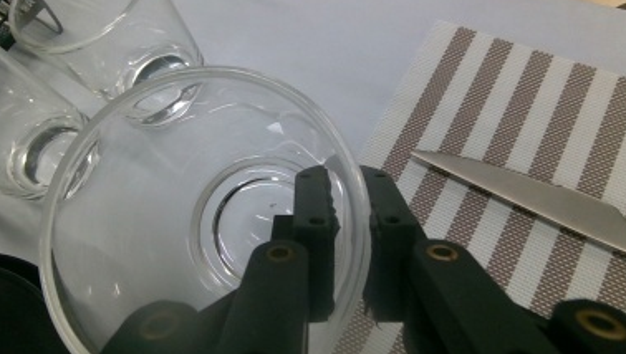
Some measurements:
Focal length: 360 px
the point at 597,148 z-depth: 18.5 cm
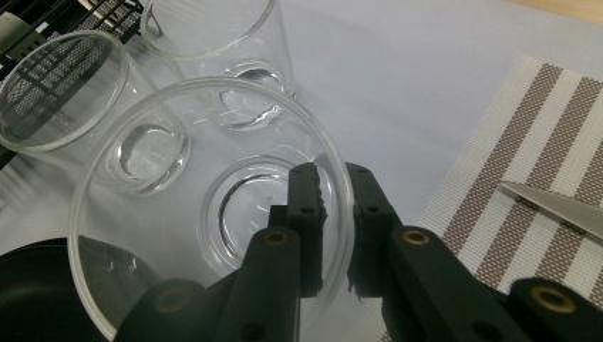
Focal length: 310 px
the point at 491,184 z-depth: 17.7 cm
